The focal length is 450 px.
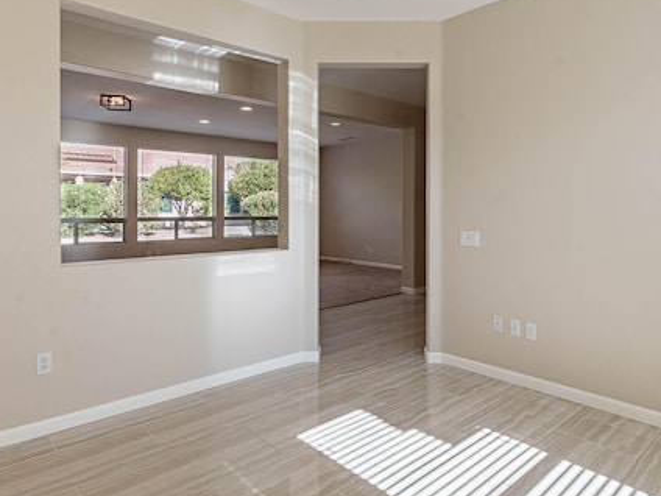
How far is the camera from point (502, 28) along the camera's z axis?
3154 mm

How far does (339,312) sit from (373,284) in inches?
79.0

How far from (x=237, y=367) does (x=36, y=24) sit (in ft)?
8.28

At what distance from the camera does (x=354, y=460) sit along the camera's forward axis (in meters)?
2.34

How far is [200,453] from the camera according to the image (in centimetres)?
248

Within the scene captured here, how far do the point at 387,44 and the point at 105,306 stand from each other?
9.25 feet

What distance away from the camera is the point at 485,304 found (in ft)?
11.3

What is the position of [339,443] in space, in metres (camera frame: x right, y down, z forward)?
(0.06, 1.05, 2.51)

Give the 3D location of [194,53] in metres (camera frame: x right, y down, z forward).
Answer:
(-1.29, -1.87, 4.33)

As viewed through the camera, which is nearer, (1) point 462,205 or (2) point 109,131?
(1) point 462,205

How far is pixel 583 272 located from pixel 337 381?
188cm

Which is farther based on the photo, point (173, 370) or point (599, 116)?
point (173, 370)

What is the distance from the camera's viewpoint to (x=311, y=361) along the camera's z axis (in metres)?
3.86

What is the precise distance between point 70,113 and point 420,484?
775 centimetres

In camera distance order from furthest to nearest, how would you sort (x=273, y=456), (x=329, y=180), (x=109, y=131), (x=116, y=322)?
(x=329, y=180) → (x=109, y=131) → (x=116, y=322) → (x=273, y=456)

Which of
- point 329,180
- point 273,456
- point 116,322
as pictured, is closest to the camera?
point 273,456

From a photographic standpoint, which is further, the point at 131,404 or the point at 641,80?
the point at 131,404

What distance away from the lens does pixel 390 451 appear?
2412mm

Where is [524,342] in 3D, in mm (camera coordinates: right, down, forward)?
(1405, 674, 3206)

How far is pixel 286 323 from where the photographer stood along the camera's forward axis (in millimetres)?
3772

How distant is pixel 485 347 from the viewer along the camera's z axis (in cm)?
346

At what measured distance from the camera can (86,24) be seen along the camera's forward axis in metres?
3.75

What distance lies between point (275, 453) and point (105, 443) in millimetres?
942
